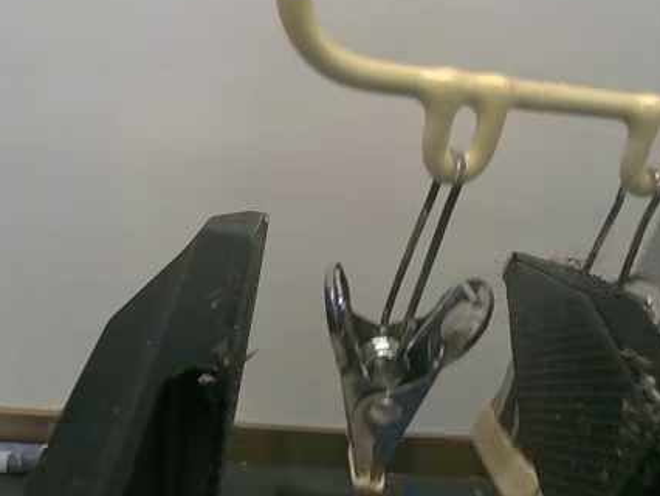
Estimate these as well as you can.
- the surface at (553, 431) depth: 8.4 cm.
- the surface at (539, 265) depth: 10.0 cm.
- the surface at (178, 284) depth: 7.7 cm.
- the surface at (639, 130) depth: 18.3 cm.
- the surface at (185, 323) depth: 7.0 cm.
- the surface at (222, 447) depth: 7.2 cm.
